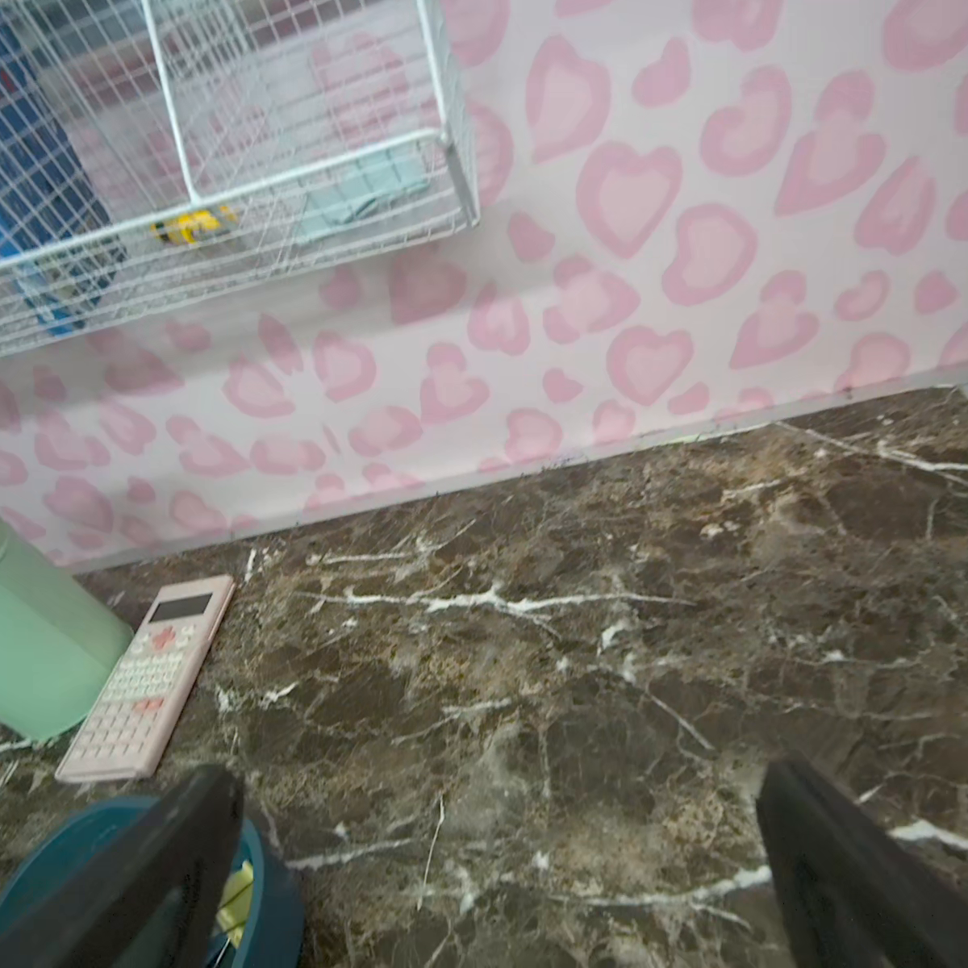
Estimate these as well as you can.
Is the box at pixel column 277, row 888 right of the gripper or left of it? Left.
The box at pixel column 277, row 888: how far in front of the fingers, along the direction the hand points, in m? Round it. Roughly 0.10 m.
